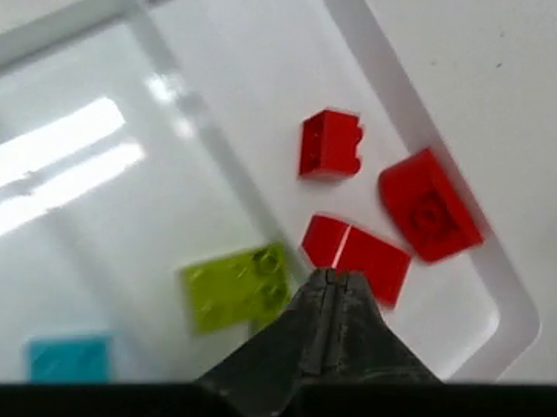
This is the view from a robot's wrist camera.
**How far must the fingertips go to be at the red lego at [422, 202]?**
19.2 centimetres.

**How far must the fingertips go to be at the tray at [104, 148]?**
17.8 centimetres.

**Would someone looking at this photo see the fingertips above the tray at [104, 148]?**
No.

